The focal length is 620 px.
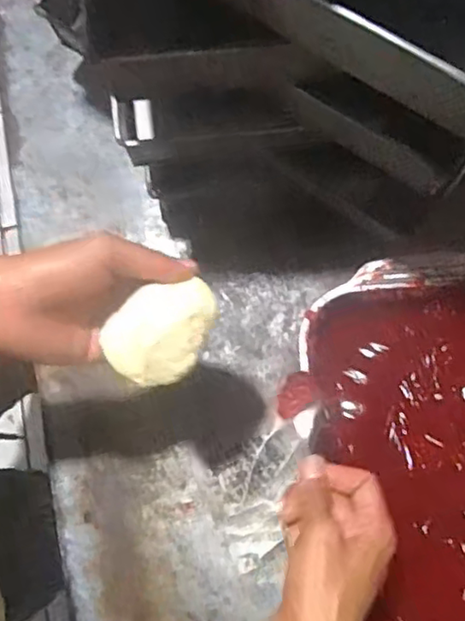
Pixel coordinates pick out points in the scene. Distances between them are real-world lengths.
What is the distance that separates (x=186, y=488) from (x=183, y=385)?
10.4 centimetres

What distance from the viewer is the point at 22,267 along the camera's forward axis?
15.38 inches

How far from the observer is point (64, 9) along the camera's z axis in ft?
2.070

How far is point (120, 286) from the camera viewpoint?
411 millimetres

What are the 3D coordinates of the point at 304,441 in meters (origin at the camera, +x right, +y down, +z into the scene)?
(0.078, 0.135, 0.641)

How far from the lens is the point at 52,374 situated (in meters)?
0.673

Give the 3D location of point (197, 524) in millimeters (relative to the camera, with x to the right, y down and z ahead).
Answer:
(-31, 214, 637)

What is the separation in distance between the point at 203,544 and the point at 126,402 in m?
0.162

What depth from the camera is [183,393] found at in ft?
2.178

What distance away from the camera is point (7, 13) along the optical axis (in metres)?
0.755

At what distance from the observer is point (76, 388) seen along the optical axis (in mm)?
669

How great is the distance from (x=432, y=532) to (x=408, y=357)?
0.167 meters

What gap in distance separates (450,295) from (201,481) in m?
0.317

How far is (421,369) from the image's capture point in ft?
2.002

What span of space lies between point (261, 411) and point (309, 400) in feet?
0.166

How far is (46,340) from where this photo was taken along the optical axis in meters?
0.409

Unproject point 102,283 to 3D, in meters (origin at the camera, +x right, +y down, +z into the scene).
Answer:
(-0.080, -0.018, 0.402)

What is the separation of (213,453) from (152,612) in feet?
0.519
